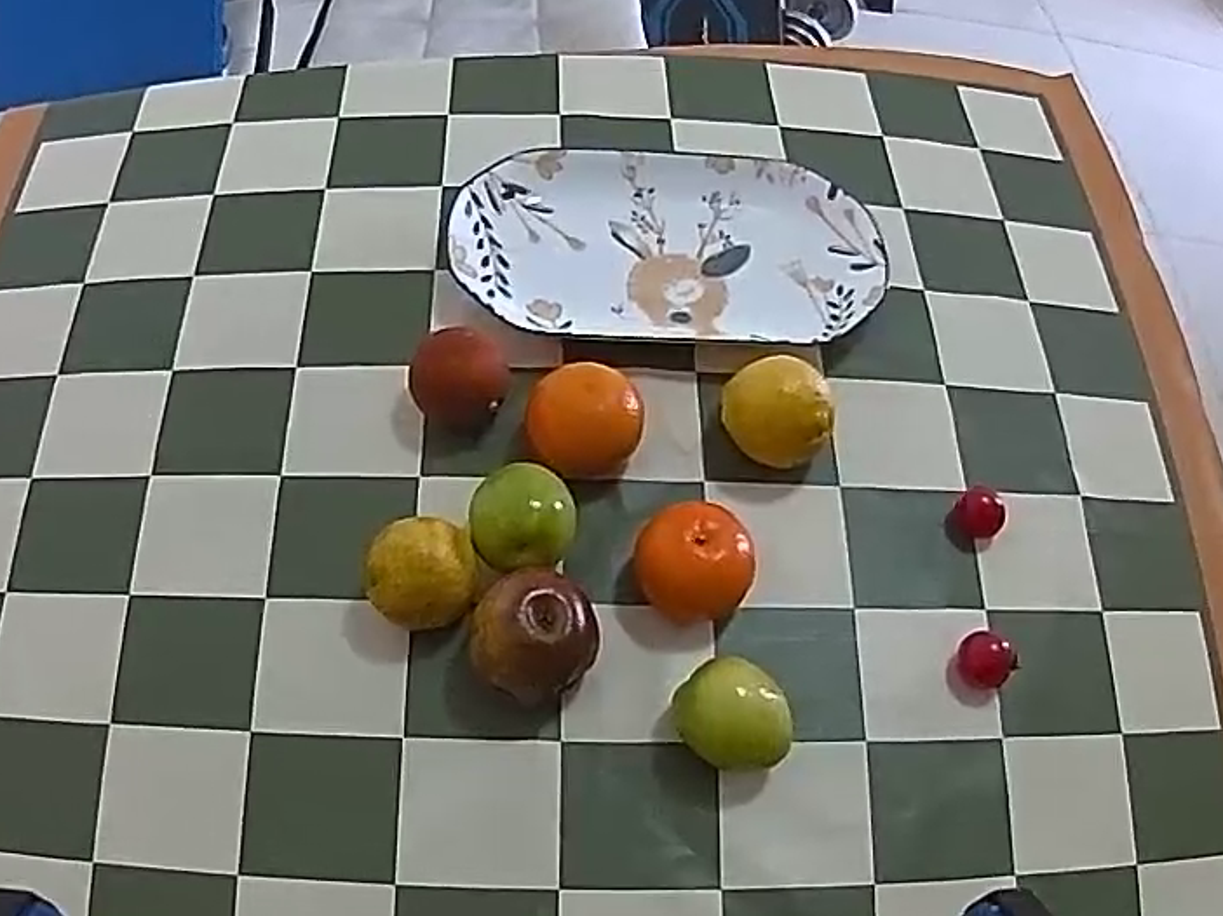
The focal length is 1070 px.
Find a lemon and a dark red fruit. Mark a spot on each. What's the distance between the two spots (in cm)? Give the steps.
Lemon: pixel (776, 410), depth: about 55.4 cm
Dark red fruit: pixel (459, 375), depth: about 56.2 cm
Difference in the image plane: about 17.1 cm
Depth difference = 56.2 - 55.4 = 0.8 cm
Distance = sqrt(difference in the image plane^2 + depth difference^2) = sqrt(17.1^2 + 0.8^2) = 17.1 cm
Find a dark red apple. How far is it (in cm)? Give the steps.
Location: (532, 636)
Edge pixels: (495, 690), (573, 581)
Size in pixels = sqrt((573 - 495)^2 + (690 - 581)^2) = 134 px
Real size: about 6.5 cm
Distance from the camera = focal length * real size / size in pixels = 1070 * 6.5 / 134 = 51.9 cm
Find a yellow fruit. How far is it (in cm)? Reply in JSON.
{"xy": [418, 570], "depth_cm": 53.2}
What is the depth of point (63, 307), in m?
0.64
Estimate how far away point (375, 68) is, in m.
0.73
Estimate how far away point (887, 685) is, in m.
0.53
